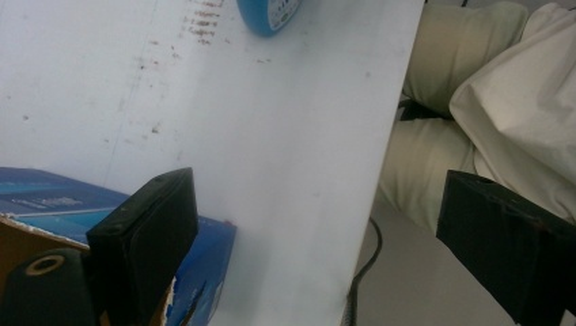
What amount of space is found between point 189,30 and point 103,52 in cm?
10.4

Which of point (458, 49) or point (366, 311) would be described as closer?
point (458, 49)

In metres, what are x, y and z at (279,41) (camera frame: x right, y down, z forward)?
(-0.010, -0.139, 0.334)

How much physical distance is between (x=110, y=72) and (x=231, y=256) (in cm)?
25.3

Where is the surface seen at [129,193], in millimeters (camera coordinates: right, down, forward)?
(-179, 34, 331)

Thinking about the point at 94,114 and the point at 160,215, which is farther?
the point at 94,114

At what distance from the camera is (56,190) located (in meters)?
0.260

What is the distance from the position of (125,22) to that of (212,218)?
0.822ft

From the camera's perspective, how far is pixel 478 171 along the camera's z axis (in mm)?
385

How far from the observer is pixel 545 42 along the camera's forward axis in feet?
1.178

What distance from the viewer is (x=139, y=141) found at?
0.334 metres

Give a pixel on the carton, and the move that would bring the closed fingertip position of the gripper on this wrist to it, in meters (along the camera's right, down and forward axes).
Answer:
[41, 197], offset (-0.200, 0.019, 0.112)

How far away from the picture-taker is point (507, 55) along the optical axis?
0.378 m

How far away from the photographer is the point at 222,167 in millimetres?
328

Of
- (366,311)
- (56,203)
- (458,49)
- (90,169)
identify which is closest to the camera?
(56,203)

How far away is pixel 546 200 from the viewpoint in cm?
35.1

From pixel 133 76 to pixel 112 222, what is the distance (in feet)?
1.078

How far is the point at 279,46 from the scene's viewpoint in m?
0.334
